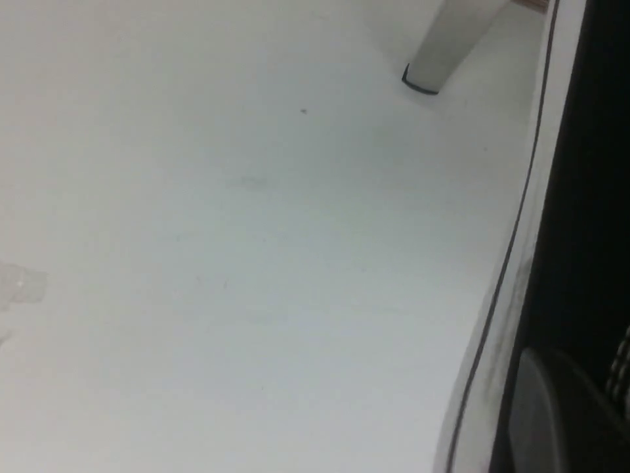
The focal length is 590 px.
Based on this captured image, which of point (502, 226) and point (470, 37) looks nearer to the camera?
point (470, 37)

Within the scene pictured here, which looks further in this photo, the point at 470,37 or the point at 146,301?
the point at 146,301

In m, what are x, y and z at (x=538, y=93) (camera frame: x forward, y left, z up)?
(0.345, -0.131, 0.083)

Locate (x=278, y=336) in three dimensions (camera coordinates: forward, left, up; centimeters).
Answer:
(32.6, 2.0, -5.5)

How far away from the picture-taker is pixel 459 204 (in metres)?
0.338

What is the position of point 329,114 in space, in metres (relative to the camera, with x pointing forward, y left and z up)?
(0.335, -0.008, 0.069)

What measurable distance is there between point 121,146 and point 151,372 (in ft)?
0.402

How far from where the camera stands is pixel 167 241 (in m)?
0.325

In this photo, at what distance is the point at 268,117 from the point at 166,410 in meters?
0.169

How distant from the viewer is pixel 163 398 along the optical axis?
32.0cm

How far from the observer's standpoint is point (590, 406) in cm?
9.2

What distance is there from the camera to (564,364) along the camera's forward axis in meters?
0.103

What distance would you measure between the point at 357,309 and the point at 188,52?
170 mm

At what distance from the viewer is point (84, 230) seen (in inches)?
12.68

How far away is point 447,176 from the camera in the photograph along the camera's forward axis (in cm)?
33.8

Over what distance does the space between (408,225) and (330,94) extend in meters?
0.086

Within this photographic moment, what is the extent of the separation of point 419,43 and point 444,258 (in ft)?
0.408

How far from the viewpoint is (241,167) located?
12.98 inches

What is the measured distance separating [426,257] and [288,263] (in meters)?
0.078

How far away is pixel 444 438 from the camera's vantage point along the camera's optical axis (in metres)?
0.326

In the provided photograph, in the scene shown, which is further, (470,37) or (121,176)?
(121,176)
